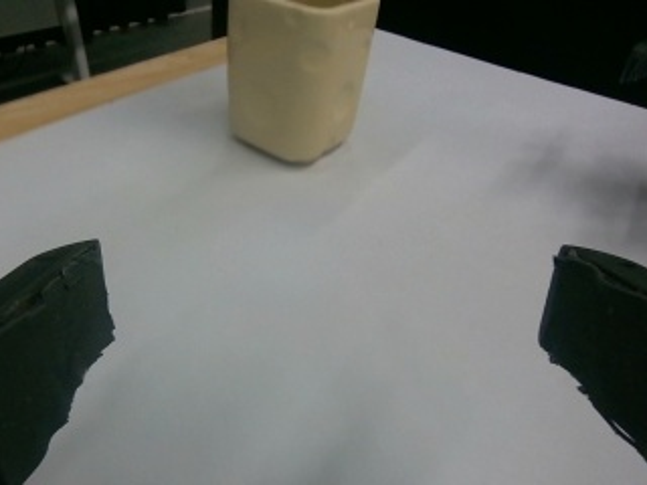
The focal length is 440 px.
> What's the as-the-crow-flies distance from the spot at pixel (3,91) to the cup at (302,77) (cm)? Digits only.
182.5
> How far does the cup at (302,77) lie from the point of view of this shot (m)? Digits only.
0.282
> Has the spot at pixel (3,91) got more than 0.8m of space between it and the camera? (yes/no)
Yes
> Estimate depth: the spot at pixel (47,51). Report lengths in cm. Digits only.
185.7
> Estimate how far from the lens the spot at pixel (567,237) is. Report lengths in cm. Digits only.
31.8
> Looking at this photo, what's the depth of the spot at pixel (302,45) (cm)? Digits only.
27.0
